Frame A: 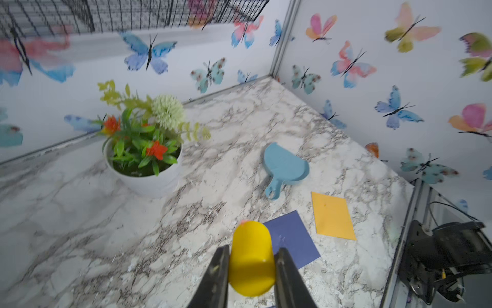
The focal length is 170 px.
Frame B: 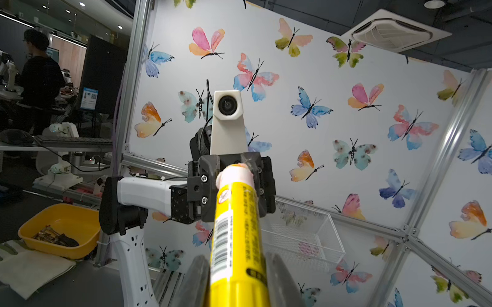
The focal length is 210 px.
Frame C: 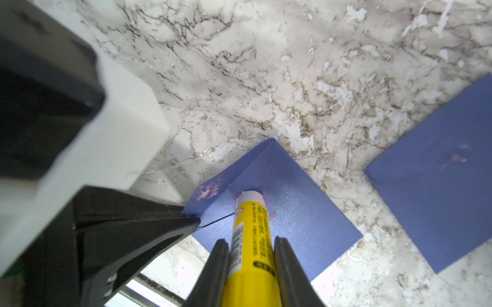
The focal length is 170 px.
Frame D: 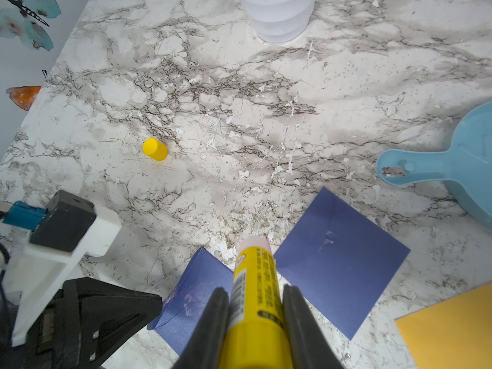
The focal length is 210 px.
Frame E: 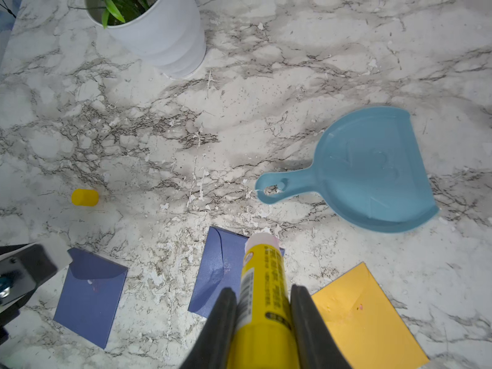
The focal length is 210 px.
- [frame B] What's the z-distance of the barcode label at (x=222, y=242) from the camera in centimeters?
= 8.3
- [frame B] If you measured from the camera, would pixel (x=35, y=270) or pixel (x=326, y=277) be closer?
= pixel (x=35, y=270)
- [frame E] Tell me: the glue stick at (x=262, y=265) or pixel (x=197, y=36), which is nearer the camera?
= glue stick at (x=262, y=265)
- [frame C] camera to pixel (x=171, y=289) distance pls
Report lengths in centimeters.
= 16.6
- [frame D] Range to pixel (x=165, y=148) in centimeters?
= 32.0
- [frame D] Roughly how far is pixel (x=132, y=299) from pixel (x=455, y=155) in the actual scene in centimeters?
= 36.2
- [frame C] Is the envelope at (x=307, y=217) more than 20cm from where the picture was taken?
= no
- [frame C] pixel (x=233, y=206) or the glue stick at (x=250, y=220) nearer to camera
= glue stick at (x=250, y=220)
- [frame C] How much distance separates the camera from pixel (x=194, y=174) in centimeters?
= 15.3
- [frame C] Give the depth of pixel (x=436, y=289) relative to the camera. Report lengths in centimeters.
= 15.0
